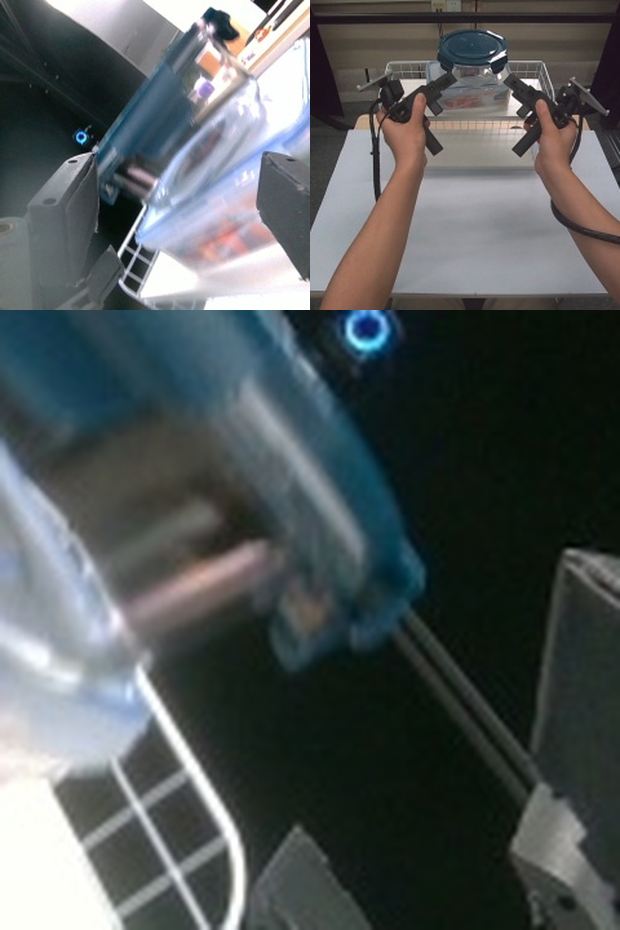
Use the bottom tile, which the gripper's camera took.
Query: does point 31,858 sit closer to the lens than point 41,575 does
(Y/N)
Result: N
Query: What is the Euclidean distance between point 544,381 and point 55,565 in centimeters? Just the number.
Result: 127.4
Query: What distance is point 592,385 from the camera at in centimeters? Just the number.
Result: 134.2
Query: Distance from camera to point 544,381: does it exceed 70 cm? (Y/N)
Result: Y
